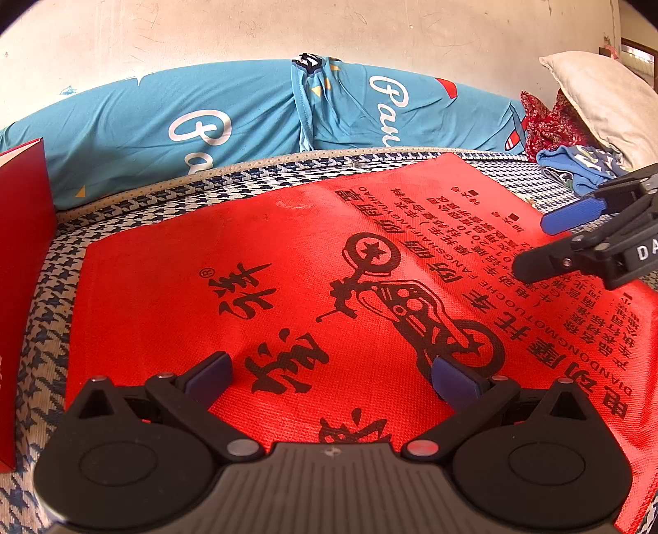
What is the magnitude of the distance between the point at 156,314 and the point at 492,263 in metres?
0.258

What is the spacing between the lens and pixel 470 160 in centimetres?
53.8

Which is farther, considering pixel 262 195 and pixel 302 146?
pixel 302 146

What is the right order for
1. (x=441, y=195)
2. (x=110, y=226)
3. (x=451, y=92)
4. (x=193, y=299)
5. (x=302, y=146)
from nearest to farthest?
1. (x=193, y=299)
2. (x=110, y=226)
3. (x=441, y=195)
4. (x=302, y=146)
5. (x=451, y=92)

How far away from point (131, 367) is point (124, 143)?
12.32 inches

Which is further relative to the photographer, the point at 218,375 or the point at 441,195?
the point at 441,195

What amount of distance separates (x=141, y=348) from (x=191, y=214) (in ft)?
0.509

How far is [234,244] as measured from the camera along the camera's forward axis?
232 mm

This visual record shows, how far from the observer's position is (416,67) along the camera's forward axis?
1.708 feet

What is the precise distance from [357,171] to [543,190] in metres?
0.357

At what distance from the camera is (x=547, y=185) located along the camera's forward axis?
476 millimetres

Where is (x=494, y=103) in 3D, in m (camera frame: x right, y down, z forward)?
(0.399, -0.448, 0.576)

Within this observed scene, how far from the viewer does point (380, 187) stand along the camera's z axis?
1.060ft

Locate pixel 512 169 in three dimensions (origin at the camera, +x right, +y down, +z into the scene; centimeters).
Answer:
(37.2, -23.9, 52.0)

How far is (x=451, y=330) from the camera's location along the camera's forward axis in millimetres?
173

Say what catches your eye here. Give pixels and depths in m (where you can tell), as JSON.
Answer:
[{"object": "red shopping bag", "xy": [312, 254], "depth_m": 0.222}, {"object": "beige pillow", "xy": [605, 103]}, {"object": "blue printed bolster", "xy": [256, 119], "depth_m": 0.365}]

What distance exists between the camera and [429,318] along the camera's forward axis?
181 millimetres

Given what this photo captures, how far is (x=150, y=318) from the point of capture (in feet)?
0.544
